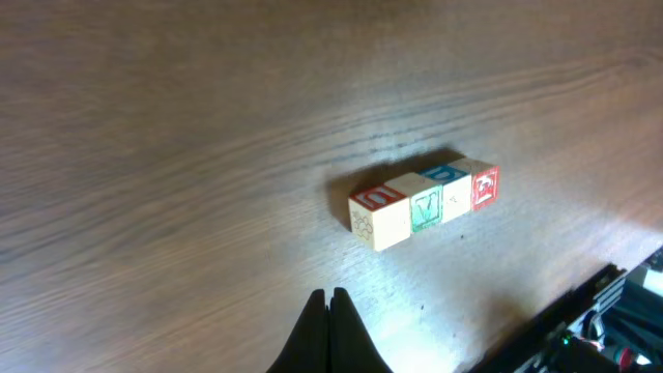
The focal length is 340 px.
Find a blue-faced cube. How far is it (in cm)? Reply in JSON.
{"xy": [452, 177], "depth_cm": 24.3}
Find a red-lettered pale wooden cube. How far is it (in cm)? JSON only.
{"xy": [378, 205], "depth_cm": 21.6}
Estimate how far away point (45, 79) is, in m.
0.138
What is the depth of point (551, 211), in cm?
38.7
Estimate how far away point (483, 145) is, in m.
0.290
